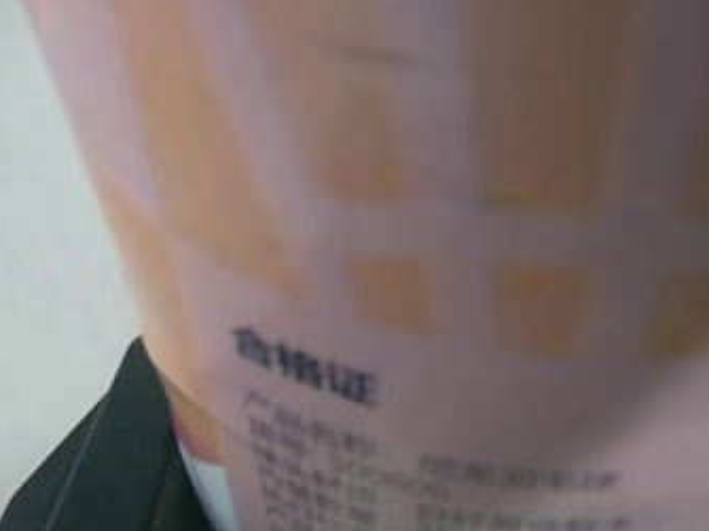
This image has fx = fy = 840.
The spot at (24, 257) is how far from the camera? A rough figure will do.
around 14 centimetres
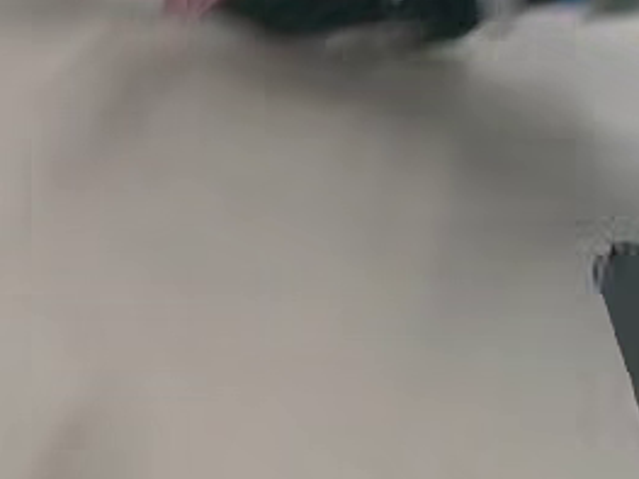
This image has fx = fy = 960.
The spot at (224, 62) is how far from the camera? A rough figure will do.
around 34 centimetres
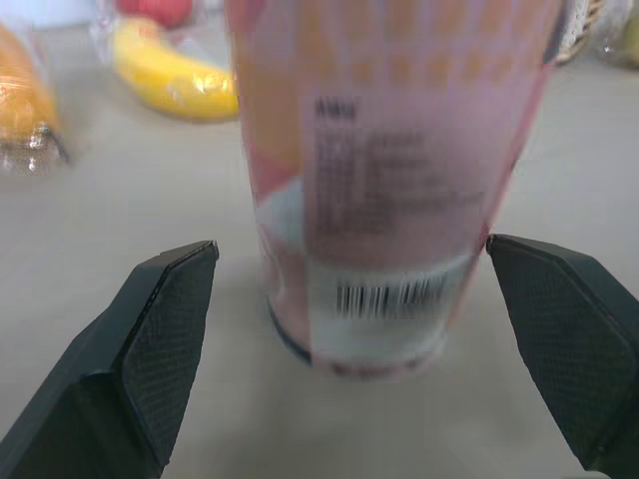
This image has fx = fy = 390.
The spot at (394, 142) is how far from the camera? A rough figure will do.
around 7 centimetres
